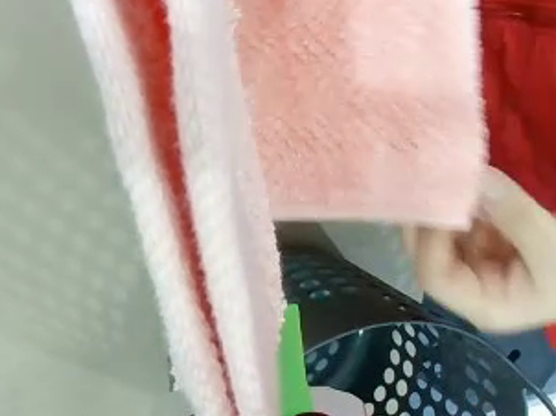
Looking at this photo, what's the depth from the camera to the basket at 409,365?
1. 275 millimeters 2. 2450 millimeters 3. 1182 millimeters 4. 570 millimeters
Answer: 4. 570 millimeters
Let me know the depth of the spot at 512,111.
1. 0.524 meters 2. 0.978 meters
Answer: 1. 0.524 meters
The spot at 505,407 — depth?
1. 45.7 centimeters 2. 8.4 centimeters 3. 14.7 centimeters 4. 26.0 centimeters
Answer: 1. 45.7 centimeters
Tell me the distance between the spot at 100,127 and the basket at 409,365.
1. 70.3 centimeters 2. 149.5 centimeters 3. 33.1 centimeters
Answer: 3. 33.1 centimeters
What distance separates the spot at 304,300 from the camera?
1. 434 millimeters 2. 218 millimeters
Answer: 1. 434 millimeters
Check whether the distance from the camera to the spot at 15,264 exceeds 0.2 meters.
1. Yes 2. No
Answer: 1. Yes
